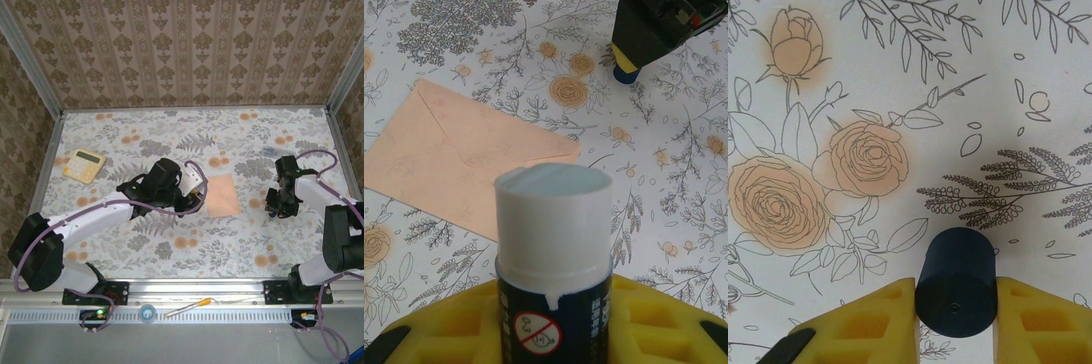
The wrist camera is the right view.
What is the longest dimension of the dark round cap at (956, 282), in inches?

approx. 1.3 inches

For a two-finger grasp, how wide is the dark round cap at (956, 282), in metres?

approx. 0.022 metres

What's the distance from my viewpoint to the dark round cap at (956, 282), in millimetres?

approx. 82 millimetres

